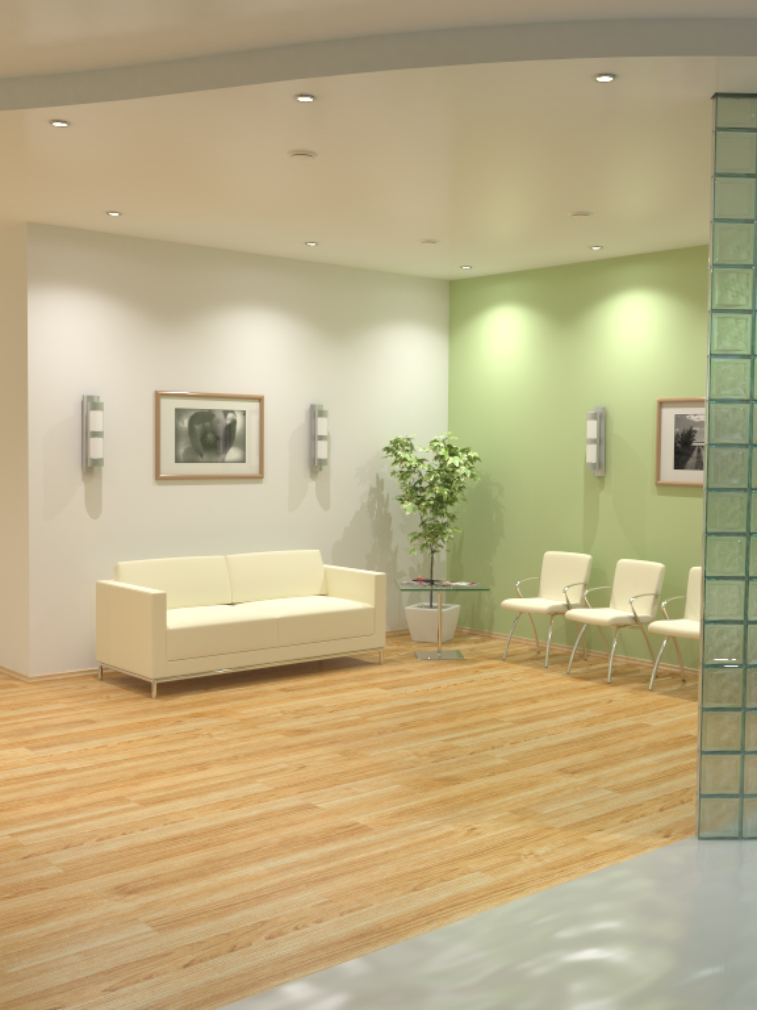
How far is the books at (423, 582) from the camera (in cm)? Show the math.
Opposite edges: (399, 584), (443, 581)
True size ≈ 37.8 cm
Size in the image = sqrt((443 - 399)^2 + (584 - 581)^2) = 44 px
Focal length ≈ 1170 px
Distance = focal length * true size / size in the image = 1170 * 37.8 / 44 = 1005.1 cm
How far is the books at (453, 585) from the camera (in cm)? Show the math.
Opposite edges: (434, 585), (478, 584)
True size ≈ 36.9 cm
Size in the image = sqrt((478 - 434)^2 + (585 - 584)^2) = 44 px
Distance = focal length * true size / size in the image = 1170 * 36.9 / 44 = 981.2 cm
